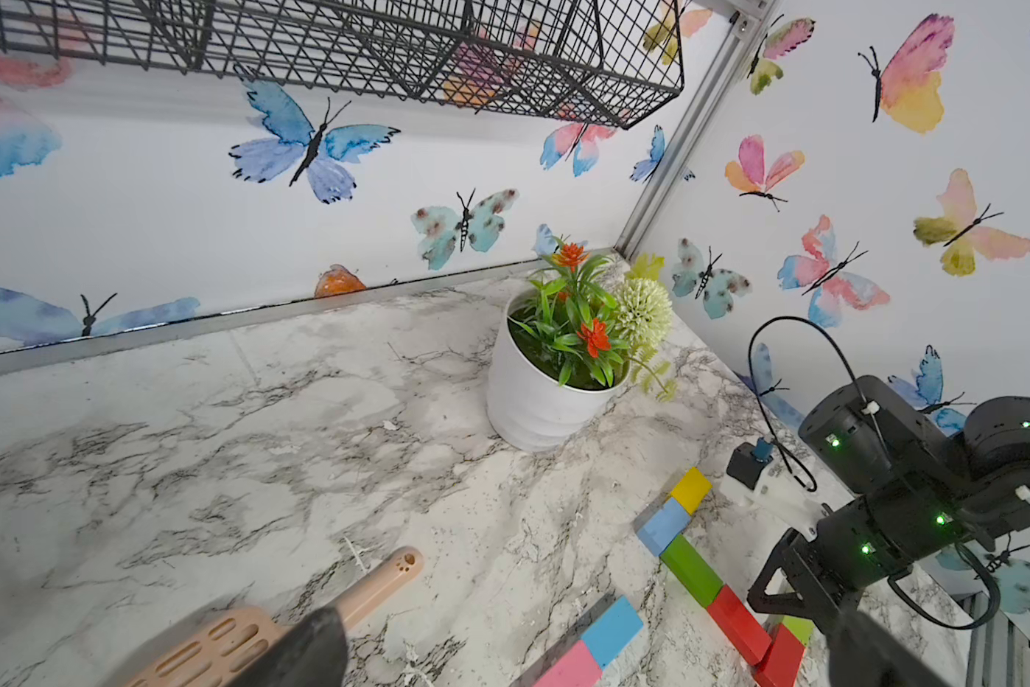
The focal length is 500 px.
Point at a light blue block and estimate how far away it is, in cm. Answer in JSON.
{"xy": [613, 629], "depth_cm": 40.7}
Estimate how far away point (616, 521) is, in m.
0.497
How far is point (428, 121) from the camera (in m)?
0.496
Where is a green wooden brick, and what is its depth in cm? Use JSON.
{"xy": [682, 558], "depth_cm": 48.5}
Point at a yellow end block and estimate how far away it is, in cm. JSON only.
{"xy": [692, 488], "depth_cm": 55.4}
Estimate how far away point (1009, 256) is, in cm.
60.5
